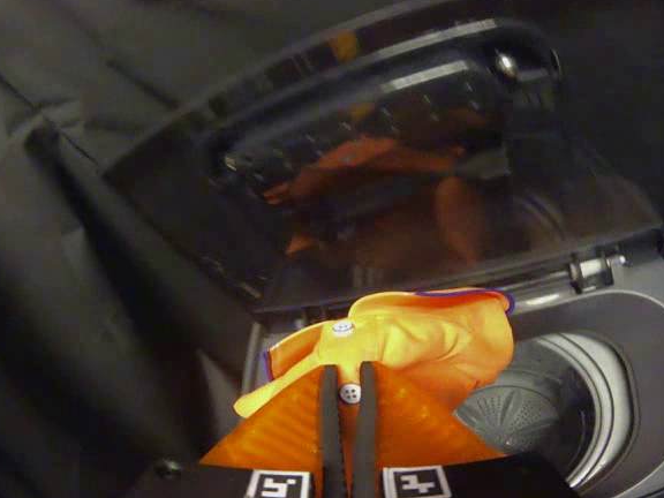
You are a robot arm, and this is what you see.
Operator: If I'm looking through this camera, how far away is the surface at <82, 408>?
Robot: ~0.474 m.
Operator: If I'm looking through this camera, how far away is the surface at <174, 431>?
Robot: ~0.603 m.
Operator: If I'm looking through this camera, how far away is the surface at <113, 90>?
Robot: ~0.528 m.
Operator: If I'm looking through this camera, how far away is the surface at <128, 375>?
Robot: ~0.579 m.
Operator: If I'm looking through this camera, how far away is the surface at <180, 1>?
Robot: ~0.396 m.
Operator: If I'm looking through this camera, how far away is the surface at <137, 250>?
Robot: ~0.700 m.
